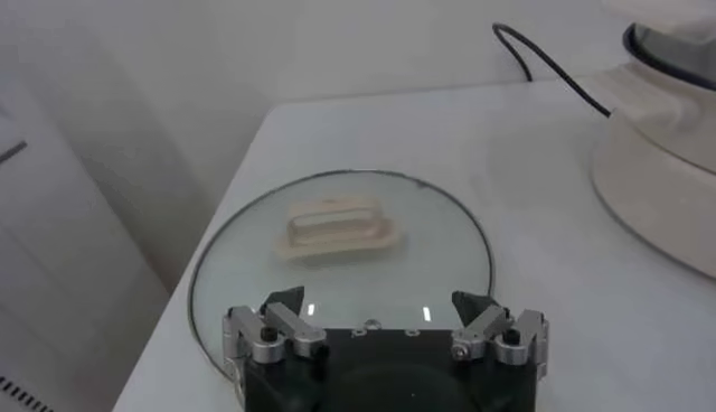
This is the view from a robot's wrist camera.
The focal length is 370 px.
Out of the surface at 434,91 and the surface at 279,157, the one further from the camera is the surface at 434,91.
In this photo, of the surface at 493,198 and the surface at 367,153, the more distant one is the surface at 367,153.
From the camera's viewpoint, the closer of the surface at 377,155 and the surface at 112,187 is the surface at 377,155.
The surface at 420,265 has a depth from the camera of 0.337 m.
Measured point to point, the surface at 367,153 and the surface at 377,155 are 0.014 m apart.
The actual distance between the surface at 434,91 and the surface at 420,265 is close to 0.397 m.
